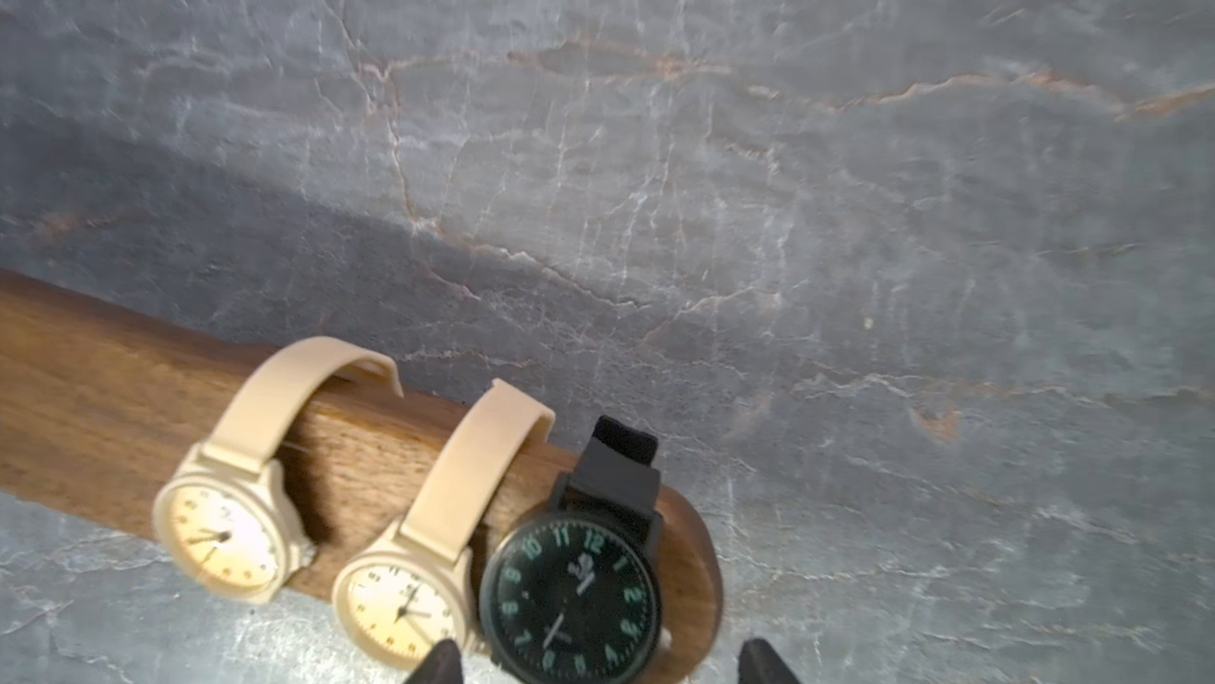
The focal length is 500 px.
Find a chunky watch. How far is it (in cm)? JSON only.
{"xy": [227, 523], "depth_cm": 11.0}
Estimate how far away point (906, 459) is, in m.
0.20
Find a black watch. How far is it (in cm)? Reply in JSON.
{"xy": [571, 594], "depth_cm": 10.2}
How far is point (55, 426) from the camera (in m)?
0.12
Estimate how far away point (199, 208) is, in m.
0.21
